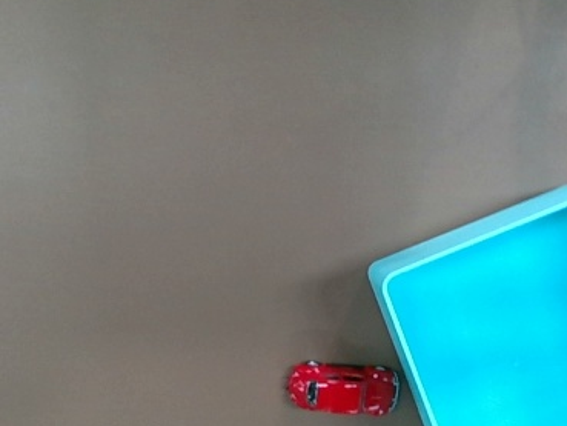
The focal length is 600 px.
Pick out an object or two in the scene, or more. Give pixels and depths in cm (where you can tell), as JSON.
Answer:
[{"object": "blue box", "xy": [418, 356]}, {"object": "red beetle toy", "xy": [341, 388], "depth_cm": 57.1}]

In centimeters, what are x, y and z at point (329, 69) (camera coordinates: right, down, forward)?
(4.2, -13.4, 57.6)

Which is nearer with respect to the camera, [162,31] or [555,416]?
[162,31]

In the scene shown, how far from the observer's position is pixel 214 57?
56.5cm

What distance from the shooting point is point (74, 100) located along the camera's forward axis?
1.822ft

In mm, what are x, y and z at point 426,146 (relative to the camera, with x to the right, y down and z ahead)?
(137, -63, 591)

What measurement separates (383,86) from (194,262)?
24.7 cm

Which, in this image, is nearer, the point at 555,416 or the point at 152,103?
the point at 152,103

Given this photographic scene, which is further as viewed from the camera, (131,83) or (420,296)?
(420,296)

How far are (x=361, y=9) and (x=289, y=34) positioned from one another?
2.80 inches

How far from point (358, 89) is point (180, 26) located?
0.583 ft

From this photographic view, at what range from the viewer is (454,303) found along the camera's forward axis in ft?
1.989

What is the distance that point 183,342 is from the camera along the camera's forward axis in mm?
584

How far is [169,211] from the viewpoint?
572 mm

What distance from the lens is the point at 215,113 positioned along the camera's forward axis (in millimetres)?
569

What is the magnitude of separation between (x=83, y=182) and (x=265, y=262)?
192 millimetres

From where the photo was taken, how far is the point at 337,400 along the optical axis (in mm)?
571

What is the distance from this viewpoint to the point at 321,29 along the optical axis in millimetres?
572
